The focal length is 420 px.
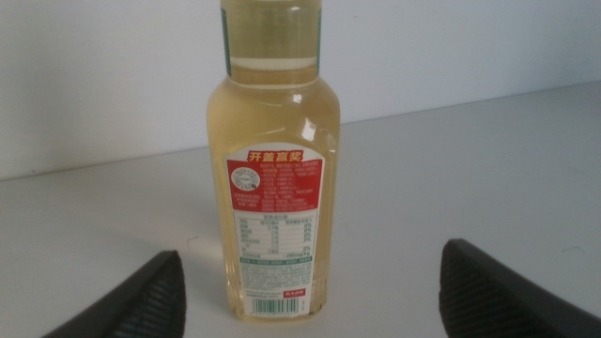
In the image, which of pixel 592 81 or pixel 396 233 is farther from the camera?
pixel 592 81

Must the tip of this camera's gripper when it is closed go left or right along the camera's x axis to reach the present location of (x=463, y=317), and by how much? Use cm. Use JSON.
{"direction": "right", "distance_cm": 3.6}

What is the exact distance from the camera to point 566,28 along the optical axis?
19.57 inches

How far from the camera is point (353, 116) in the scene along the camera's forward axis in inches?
18.44

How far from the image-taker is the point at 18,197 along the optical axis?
1.174 ft

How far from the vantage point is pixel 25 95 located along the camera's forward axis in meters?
0.349

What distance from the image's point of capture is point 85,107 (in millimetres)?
370

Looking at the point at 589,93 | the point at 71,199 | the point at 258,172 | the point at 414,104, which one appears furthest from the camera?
the point at 589,93

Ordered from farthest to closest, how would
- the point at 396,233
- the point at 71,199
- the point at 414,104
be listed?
the point at 414,104 > the point at 71,199 > the point at 396,233

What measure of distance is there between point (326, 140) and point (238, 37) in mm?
61

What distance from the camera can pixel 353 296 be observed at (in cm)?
28.1

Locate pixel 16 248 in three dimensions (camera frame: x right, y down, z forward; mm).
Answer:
(-206, 58, 310)

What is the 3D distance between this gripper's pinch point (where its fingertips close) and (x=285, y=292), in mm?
135

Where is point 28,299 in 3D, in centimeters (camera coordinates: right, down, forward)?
(-17.4, 8.3, 27.3)

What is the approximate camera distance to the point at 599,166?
410 mm

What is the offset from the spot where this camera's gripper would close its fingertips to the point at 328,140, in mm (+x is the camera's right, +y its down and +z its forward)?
(10, -45, 87)

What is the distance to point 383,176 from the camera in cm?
39.1

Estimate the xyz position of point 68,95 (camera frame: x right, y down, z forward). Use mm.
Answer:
(-195, -62, 359)

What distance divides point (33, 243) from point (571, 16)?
0.585 meters

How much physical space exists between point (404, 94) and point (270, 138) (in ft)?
1.047

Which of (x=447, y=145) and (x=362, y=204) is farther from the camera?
(x=447, y=145)

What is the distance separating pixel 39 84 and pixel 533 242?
0.408 metres

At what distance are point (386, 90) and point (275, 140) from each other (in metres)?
0.300

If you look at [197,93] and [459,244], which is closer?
[459,244]

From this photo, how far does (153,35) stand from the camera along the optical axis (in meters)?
0.353

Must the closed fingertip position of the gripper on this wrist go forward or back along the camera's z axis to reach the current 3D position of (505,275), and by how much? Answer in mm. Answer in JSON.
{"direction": "back", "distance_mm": 24}

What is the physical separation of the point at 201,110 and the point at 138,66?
68mm
